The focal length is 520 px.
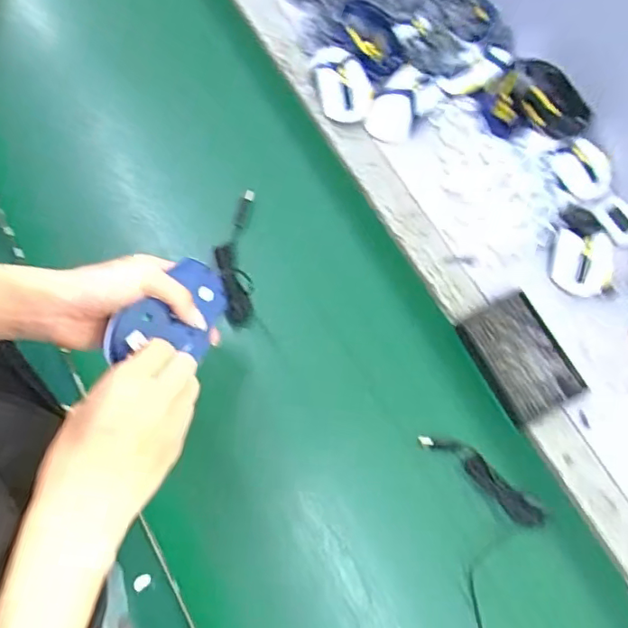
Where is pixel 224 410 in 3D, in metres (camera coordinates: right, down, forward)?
(-0.102, 0.110, 0.591)

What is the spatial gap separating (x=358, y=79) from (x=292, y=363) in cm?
37.4

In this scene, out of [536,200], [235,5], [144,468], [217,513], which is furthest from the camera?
[235,5]

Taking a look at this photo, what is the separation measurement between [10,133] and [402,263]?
2.668ft

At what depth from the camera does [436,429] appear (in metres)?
0.570

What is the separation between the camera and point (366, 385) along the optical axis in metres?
0.588

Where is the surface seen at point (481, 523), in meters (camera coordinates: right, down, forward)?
(0.175, 0.220, 0.546)

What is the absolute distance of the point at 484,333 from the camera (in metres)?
0.597

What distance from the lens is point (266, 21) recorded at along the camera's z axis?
0.757 meters

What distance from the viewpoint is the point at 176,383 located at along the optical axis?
0.356 m

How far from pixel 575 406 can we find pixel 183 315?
0.438 metres

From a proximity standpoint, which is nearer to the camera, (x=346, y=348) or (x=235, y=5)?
(x=346, y=348)

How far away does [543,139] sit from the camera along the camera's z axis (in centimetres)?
66.0

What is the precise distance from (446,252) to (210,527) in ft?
1.372

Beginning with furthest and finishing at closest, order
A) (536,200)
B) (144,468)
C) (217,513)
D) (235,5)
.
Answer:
(235,5), (536,200), (217,513), (144,468)

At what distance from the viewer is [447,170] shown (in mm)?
661

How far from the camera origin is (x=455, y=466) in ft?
1.842

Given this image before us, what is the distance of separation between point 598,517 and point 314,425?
1.048ft

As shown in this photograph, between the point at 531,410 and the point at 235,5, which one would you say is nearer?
the point at 531,410

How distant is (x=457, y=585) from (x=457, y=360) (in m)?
0.233

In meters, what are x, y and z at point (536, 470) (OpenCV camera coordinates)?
(0.238, 0.167, 0.558)

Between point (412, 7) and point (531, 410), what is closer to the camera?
point (531, 410)

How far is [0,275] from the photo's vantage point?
36.5cm
